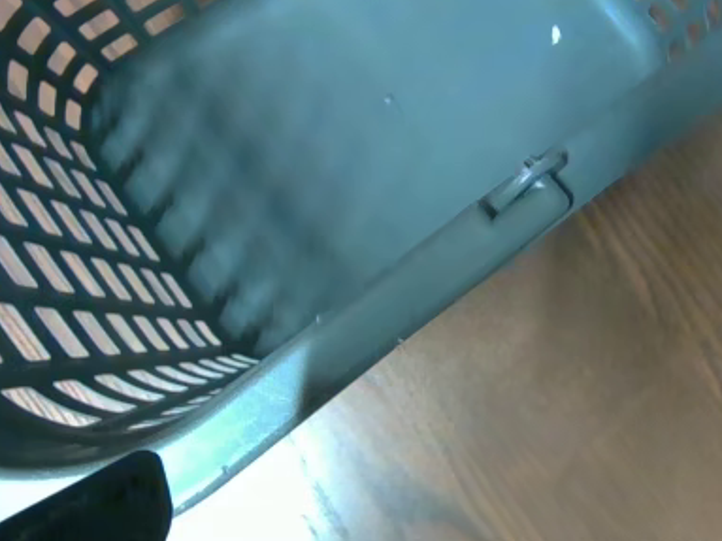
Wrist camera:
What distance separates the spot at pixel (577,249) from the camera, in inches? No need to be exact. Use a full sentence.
The range from the camera to the spot at pixel (577,249) is 17 in.
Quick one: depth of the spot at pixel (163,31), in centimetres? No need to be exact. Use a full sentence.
Seen from the camera, the spot at pixel (163,31) lies at a depth of 47 cm.
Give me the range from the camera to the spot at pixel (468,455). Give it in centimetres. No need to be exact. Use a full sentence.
The spot at pixel (468,455) lies at roughly 40 cm from the camera.
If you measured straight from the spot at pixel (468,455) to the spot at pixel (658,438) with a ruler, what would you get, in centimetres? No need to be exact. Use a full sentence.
The 3D distance between the spot at pixel (468,455) and the spot at pixel (658,438) comes to 13 cm.
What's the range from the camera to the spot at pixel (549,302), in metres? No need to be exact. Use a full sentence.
The spot at pixel (549,302) sits 0.42 m from the camera.
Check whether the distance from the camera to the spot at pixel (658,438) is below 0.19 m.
No.
